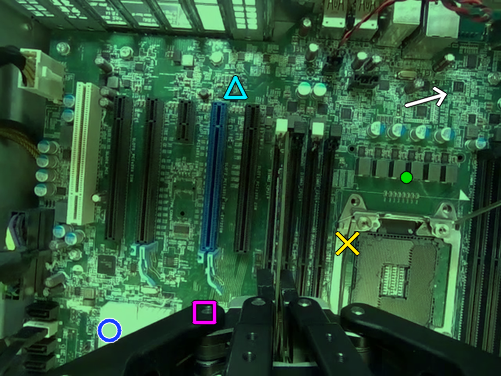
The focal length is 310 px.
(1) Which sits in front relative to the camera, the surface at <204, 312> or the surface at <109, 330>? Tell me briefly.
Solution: Should be the surface at <204, 312>.
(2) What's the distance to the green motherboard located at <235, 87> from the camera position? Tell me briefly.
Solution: Roughly 19.3 centimeters from the viewpoint.
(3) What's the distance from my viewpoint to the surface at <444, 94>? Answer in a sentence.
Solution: It's roughly 18.7 centimeters from the lens.
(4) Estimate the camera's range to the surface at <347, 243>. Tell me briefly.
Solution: Depth: 19.0 centimeters.
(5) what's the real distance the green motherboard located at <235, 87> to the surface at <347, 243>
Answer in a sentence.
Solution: I'd say 11.9 centimeters.
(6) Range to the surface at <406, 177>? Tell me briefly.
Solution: Estimated at 18.4 centimeters.
